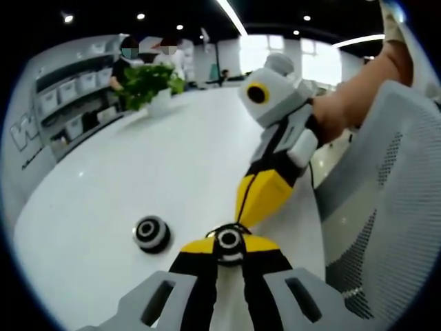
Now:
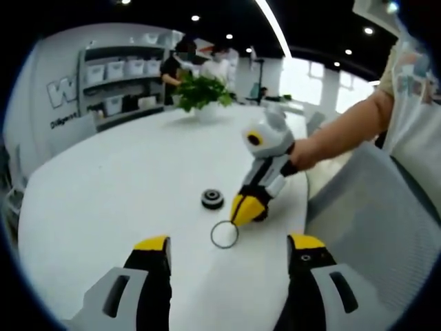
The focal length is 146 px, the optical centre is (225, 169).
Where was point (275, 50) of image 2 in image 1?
[230, 31]
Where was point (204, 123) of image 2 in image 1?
[157, 117]
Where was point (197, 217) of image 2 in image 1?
[138, 268]
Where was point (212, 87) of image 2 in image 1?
[158, 74]
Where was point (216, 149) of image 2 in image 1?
[166, 145]
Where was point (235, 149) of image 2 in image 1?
[191, 138]
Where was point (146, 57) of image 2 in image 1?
[98, 69]
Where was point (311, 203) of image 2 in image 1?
[319, 192]
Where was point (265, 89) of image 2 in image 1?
[226, 71]
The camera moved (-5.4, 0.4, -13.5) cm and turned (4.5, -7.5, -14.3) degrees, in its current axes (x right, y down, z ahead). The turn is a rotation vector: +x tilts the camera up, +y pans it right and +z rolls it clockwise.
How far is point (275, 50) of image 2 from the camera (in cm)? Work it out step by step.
In image 1: (230, 31)
Lens distortion: too large to triangulate
Depth ~ 362.2 cm
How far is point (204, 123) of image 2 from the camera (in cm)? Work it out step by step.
In image 1: (157, 117)
Lens distortion: too large to triangulate
Depth ~ 82.4 cm
